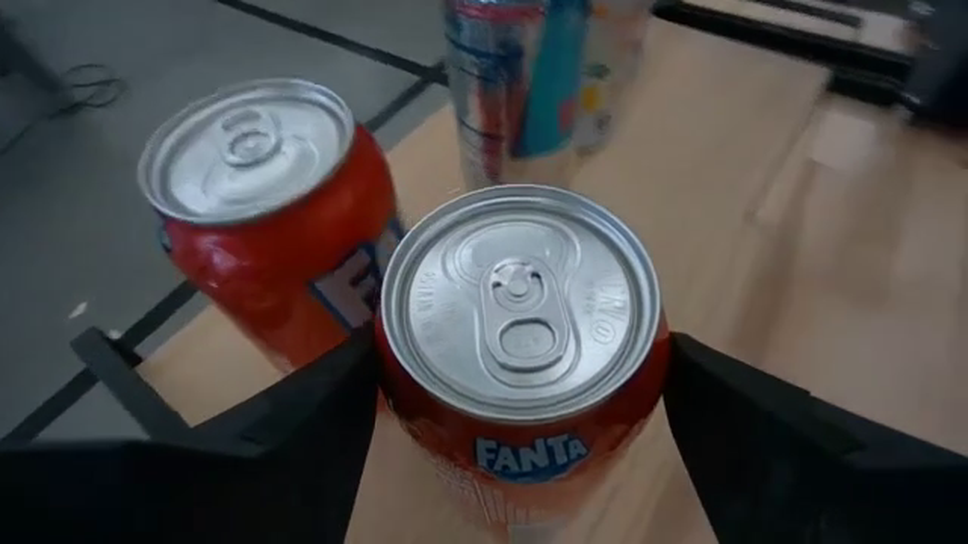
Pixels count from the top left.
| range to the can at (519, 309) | 4 inches |
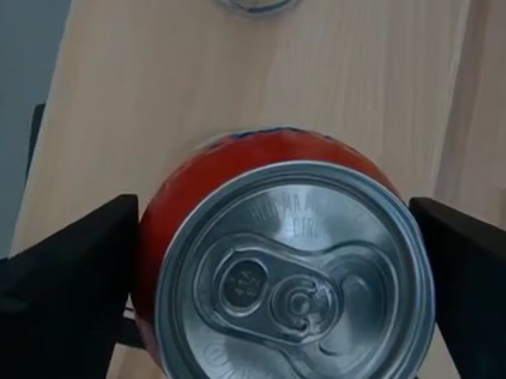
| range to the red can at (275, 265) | 3 inches |
